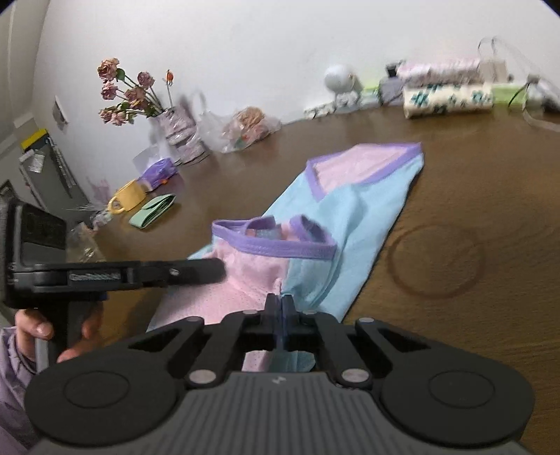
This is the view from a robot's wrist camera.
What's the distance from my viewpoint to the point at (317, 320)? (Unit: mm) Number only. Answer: 97
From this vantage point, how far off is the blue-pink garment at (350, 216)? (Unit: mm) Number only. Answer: 224
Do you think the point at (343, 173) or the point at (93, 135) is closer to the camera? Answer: point at (343, 173)
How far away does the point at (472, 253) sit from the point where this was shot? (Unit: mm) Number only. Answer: 155
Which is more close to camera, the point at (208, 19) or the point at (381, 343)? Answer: point at (381, 343)
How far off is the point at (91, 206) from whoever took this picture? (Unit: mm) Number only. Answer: 2373
